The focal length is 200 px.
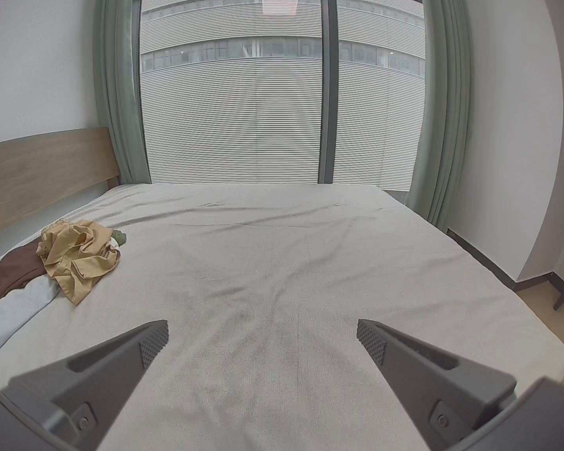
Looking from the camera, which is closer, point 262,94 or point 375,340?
point 375,340

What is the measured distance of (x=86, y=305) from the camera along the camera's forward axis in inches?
13.61

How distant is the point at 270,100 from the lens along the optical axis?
4.198 feet

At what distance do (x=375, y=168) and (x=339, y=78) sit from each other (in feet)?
2.225

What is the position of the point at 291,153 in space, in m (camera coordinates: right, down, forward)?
(0.075, -0.523, 1.442)

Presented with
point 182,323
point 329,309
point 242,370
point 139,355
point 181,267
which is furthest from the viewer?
point 181,267

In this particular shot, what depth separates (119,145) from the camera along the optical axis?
3.808 feet

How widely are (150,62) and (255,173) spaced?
1.202m

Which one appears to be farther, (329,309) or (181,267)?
(181,267)

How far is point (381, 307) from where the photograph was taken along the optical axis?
0.418 m

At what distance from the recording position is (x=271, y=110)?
4.296 ft

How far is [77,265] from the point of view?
15.19 inches

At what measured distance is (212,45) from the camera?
1.078m

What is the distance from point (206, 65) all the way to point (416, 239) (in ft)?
5.307

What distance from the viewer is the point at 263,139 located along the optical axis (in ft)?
4.544

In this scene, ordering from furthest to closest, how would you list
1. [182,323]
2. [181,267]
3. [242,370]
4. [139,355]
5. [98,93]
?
[98,93] → [181,267] → [182,323] → [242,370] → [139,355]

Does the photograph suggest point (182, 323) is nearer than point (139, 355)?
No

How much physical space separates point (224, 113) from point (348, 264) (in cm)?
129.6

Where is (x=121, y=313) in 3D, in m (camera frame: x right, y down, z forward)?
(-0.352, 0.201, 0.353)

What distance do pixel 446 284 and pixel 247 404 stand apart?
57.0 cm

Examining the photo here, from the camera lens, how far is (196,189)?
120.8 cm

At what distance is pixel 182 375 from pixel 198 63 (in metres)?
1.685

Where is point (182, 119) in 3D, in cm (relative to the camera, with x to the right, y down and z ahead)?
(-71.2, -77.1, 127.2)
